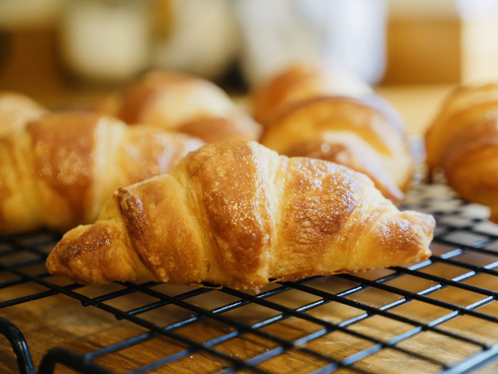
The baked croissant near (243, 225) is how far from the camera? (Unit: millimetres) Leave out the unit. 323
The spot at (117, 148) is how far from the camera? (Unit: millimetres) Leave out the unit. 436
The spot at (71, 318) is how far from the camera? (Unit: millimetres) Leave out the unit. 347
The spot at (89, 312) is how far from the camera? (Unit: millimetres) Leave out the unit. 350
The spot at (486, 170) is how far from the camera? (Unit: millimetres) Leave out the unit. 410
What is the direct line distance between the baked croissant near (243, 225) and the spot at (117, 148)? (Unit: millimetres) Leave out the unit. 130
